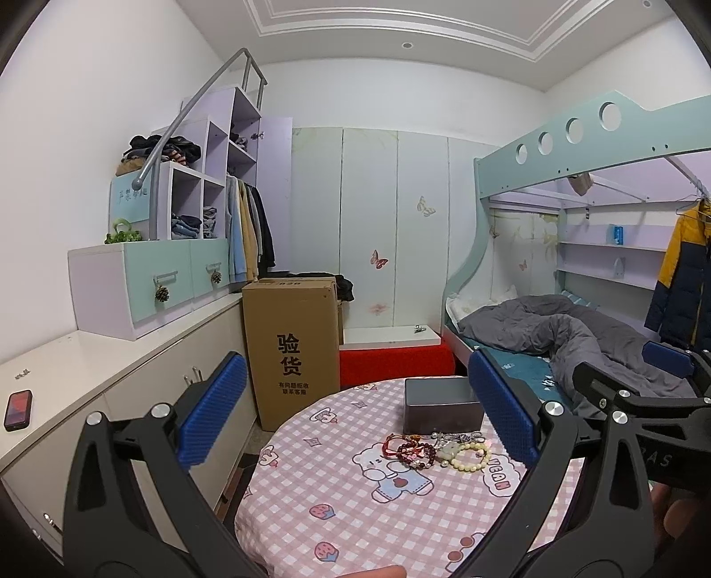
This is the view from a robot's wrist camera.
Input: distance from camera to the surface at [405, 88] in feet?
Output: The depth is 6 ft.
Input: How far does the camera sit from the surface at [392, 135] in feet?
Output: The camera is 6 ft from the surface at [392, 135].
Input: Tell me the distance from the viewpoint to the surface at [264, 396]. Give it in feet.
Output: 4 ft, roughly.
Input: How far off is the surface at [241, 130] from whoever took this picture in feet?
Output: About 5 ft from the camera.
Input: Between the surface at [299, 369] and the surface at [373, 454], which is at greater depth?
Output: That's the surface at [299, 369].
